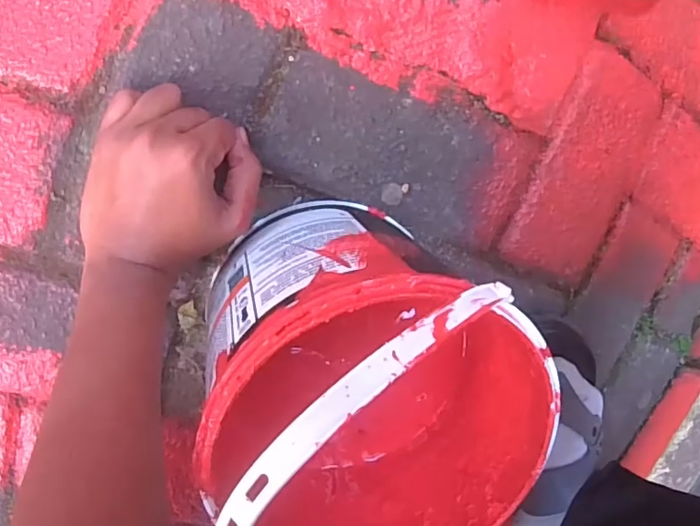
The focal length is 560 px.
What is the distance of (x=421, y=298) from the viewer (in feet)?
0.741

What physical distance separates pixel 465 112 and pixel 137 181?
233mm

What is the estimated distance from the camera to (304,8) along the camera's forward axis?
340mm

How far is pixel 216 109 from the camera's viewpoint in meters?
0.346

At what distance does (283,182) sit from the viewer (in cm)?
38.2

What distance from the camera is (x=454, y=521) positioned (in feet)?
0.995

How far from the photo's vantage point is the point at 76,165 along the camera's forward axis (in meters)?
0.328

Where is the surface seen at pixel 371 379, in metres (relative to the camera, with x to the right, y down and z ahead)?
(0.007, 0.038, 0.183)

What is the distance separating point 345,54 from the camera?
35.4cm

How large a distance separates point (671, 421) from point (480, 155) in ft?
1.485

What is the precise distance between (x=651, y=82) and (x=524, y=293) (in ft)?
0.737

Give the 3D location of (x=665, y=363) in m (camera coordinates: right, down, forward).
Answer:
(0.356, 0.107, 0.554)

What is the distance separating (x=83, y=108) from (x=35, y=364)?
0.182 m

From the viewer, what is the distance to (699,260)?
1.704ft

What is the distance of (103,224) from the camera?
30.9 centimetres

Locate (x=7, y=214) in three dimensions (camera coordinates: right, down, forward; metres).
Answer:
(-0.223, -0.036, 0.315)
